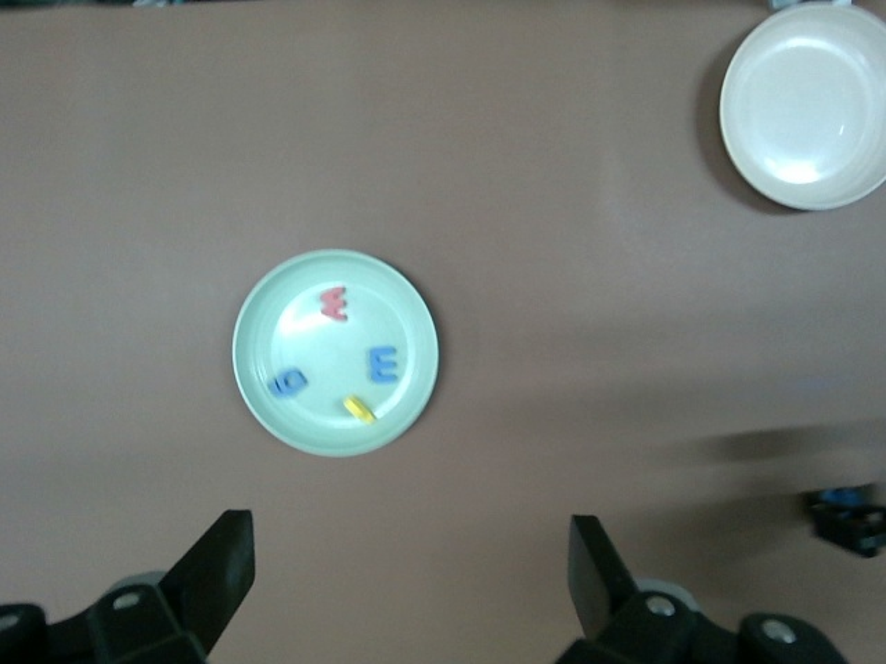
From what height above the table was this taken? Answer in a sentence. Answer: The lens's height over the table is 21.6in.
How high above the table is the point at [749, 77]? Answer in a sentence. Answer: The point at [749, 77] is 0.6in above the table.
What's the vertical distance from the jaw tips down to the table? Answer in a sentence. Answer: The tool tip's height over the table is 15.3in.
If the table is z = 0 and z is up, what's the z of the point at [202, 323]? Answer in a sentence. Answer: The point at [202, 323] is 0.0in above the table.
